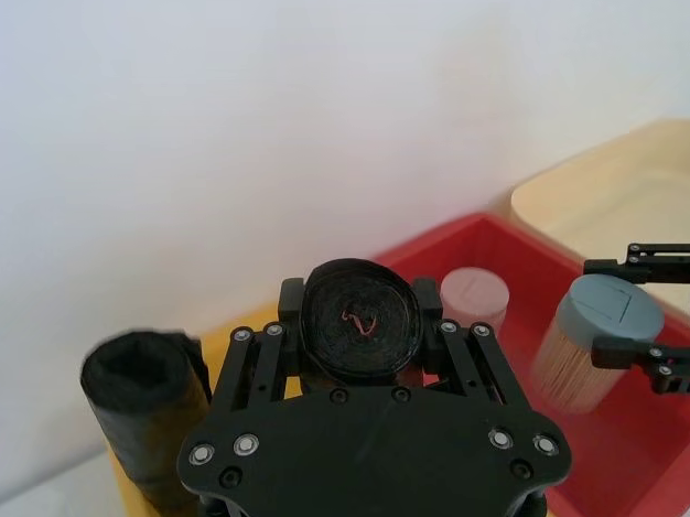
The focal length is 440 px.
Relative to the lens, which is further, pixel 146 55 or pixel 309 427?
pixel 146 55

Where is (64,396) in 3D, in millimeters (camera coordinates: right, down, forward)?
(-169, 83, 260)

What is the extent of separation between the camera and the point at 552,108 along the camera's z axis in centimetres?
42.3

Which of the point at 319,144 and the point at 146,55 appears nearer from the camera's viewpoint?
the point at 146,55

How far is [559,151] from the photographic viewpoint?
46.5cm

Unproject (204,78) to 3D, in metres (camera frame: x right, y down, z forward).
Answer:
(-0.074, -0.095, 0.228)

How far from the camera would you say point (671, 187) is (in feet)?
1.842

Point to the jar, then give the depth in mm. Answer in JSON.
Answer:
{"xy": [608, 308], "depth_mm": 223}

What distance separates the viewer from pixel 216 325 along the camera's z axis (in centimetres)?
30.6

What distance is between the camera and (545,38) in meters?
0.372

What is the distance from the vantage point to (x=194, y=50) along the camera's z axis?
0.218 meters

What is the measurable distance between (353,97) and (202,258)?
14.5 cm

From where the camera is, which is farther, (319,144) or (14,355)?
(319,144)

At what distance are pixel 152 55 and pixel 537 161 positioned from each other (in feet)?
1.256

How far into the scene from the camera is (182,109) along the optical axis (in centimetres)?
22.8

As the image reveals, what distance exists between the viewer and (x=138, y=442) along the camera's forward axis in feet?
0.596

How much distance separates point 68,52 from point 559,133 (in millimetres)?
434

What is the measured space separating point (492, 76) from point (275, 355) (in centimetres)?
31.7

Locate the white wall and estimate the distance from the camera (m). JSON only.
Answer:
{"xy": [326, 104], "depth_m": 0.279}
